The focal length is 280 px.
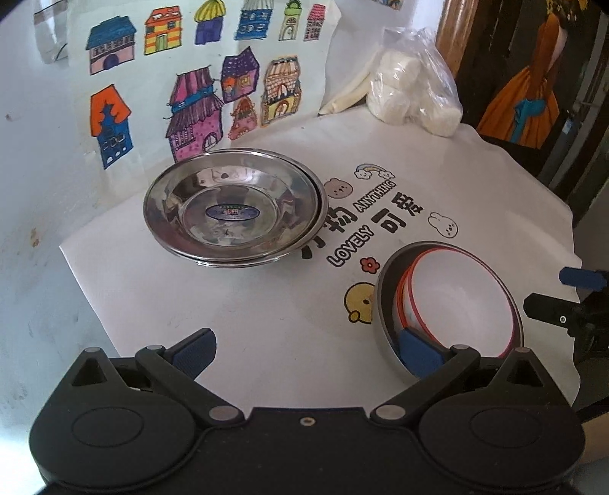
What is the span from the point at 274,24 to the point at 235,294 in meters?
0.325

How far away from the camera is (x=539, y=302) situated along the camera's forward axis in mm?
158

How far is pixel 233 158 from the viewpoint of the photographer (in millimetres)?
288

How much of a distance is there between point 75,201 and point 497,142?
1.279 meters

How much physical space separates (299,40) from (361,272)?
331mm

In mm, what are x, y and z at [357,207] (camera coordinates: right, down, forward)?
(55, -61, 307)

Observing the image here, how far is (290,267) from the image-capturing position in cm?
24.3

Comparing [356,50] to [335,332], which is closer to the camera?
[335,332]

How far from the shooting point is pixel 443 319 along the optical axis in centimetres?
16.6

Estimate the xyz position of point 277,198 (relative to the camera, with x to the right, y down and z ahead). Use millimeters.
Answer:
(-30, -64, 276)

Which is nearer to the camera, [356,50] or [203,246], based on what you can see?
[203,246]

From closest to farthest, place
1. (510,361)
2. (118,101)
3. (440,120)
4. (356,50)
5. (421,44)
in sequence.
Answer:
(510,361)
(118,101)
(421,44)
(356,50)
(440,120)

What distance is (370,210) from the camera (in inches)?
12.09

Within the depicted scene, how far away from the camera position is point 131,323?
18.8 cm

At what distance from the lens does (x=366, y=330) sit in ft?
0.703

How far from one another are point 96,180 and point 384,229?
30.4 centimetres

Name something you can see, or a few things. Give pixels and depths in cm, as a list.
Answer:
- grey bowl (385, 300): 17.4 cm

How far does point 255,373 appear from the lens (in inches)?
7.19
